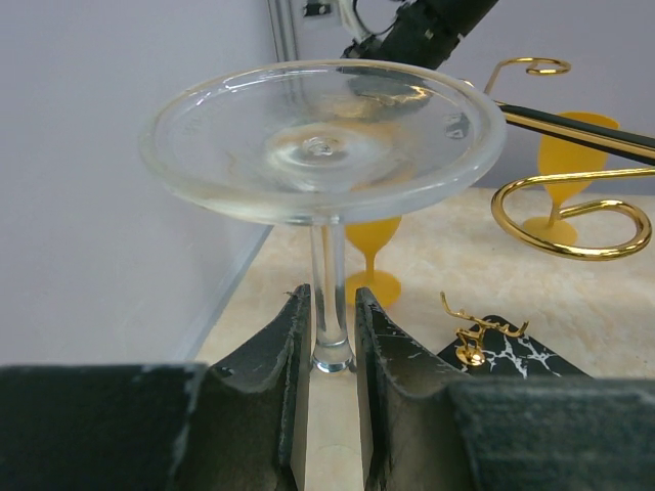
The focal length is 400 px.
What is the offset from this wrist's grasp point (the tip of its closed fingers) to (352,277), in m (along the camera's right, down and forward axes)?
(0.025, 0.023, 0.384)

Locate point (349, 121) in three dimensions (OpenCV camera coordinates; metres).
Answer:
(0.006, -0.047, 0.150)

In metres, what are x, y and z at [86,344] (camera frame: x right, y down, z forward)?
(-0.224, 0.089, 0.360)

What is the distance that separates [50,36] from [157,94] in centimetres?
11.9

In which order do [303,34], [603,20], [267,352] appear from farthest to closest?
[303,34], [603,20], [267,352]

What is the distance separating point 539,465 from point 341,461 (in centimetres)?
37.9

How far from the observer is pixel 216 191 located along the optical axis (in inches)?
3.86

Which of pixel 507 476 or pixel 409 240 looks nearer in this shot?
pixel 507 476

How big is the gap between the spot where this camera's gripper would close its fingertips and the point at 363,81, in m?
0.088

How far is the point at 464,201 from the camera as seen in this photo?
673 millimetres

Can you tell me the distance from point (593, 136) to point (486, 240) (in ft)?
1.239

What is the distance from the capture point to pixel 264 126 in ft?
0.480

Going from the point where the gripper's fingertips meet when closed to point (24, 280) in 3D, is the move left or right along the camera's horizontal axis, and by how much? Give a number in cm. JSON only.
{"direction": "left", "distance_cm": 23.7}

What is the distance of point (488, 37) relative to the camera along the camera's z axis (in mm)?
610

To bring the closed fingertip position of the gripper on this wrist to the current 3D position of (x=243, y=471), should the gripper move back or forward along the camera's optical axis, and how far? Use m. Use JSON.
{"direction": "back", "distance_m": 0.101}

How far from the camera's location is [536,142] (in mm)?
685

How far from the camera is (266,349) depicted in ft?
0.294

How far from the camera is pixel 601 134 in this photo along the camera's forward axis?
219 millimetres

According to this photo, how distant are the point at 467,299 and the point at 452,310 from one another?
2.7cm

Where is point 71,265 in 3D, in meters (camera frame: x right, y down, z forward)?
(-0.225, 0.017, 0.340)

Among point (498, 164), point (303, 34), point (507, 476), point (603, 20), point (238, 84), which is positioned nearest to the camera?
point (507, 476)

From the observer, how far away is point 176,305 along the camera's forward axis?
47.8 cm

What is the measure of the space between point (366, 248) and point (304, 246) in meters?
0.179

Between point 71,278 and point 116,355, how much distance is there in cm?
9.8

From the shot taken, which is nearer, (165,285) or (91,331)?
(91,331)

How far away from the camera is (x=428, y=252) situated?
57.9cm

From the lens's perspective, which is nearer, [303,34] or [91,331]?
[91,331]
